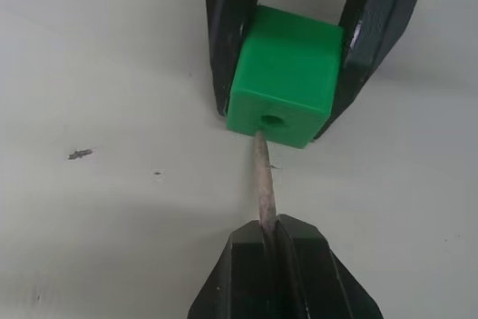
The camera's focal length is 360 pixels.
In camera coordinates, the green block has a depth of 10cm.
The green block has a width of 3cm.
